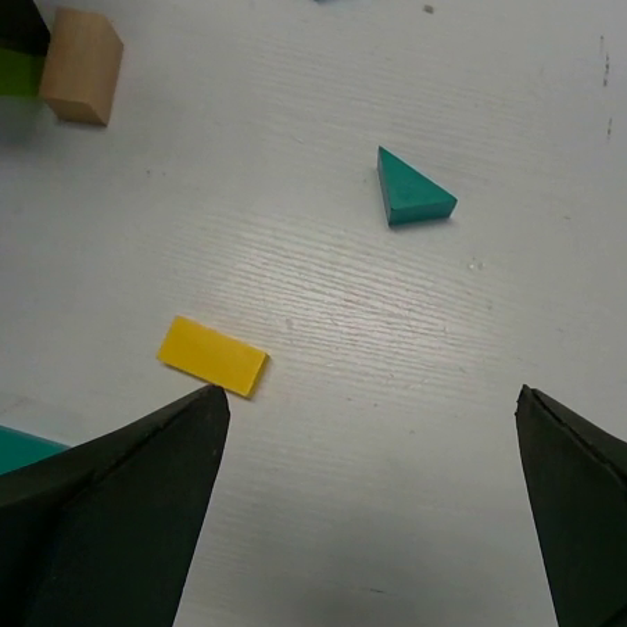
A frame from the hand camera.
Would turning the camera left swing it away from or toward the yellow block located at (194,350)?
A: toward
B: away from
-> A
Nudge the tan block located at (83,58) a little rightward in the picture: are the yellow block located at (194,350) and the tan block located at (83,58) then closer together or further apart?
A: further apart
B: closer together
-> B
If someone at the camera is told to take the rightmost of the two, which do they pick, the tan block located at (83,58) or the green block located at (414,197)?
A: the tan block
B: the green block
-> B
Suppose the image is cut down the middle and the two halves trade places. Would the green block located at (414,197) then sit in the left-hand half?
A: no
B: yes
-> B
Sweeping your gaze up the frame from its lower edge, which would you notice first, the tan block located at (83,58) or the yellow block located at (194,350)?
A: the tan block
B: the yellow block
-> B
